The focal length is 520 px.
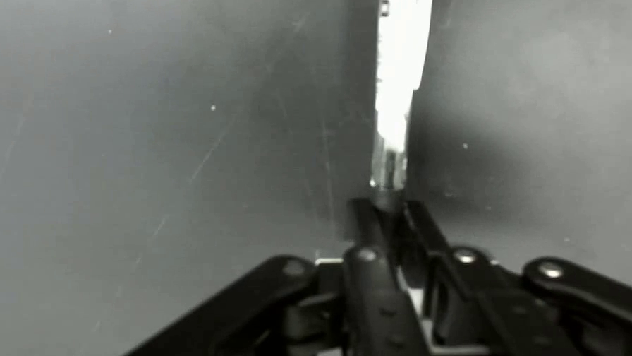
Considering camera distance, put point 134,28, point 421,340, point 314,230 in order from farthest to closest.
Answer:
1. point 314,230
2. point 134,28
3. point 421,340

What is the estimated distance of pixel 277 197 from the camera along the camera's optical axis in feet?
0.642

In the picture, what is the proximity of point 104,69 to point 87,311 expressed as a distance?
10.8 centimetres

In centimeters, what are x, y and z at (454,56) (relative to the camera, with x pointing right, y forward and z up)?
(4.5, 17.2, 4.0)

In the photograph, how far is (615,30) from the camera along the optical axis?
16.5cm

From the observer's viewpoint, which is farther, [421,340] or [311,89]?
[311,89]

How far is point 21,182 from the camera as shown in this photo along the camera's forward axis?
7.95 inches

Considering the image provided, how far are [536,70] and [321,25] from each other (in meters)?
0.072

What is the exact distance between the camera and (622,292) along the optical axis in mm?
115

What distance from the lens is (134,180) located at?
19.8 centimetres

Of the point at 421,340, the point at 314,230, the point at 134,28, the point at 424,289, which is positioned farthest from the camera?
the point at 314,230

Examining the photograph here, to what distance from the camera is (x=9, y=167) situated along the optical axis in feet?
0.656

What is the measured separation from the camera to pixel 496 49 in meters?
0.170

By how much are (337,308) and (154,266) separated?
11.5 cm

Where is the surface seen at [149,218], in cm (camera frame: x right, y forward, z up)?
(-6.6, 20.4, -1.6)

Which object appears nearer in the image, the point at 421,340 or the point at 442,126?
the point at 421,340

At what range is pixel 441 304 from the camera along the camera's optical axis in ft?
0.432

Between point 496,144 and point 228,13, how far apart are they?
0.102m

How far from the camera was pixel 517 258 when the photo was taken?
0.647 ft

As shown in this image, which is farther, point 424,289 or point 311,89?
point 311,89

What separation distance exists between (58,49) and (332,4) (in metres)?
0.098

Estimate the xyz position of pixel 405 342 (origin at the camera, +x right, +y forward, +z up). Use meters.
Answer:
(0.015, 0.091, -0.029)

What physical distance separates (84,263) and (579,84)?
0.199 m
